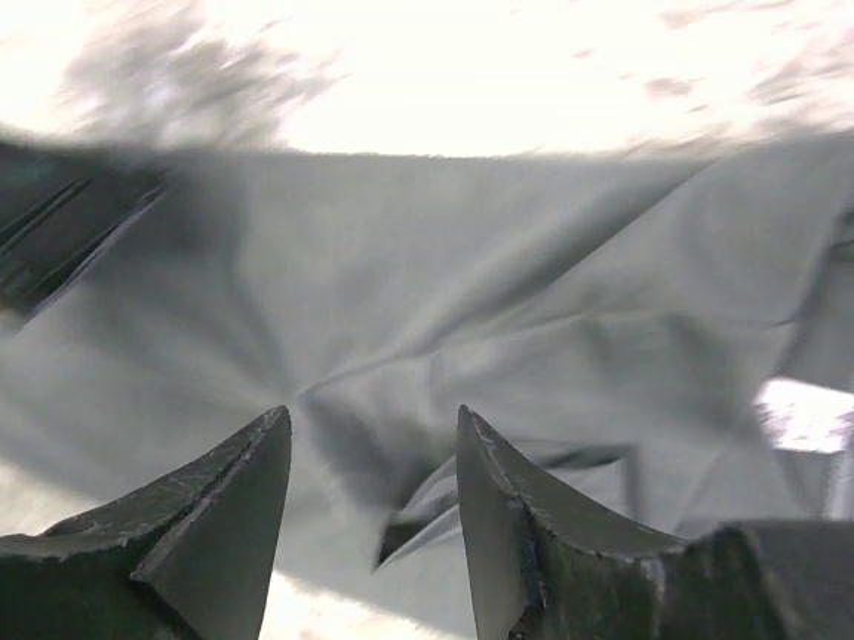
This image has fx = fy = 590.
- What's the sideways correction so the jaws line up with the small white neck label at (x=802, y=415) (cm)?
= right 14.6
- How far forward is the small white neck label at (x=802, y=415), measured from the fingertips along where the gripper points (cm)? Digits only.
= 3.0
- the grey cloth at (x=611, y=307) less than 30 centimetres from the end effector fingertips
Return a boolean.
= True
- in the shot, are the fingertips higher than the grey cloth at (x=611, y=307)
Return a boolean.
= False
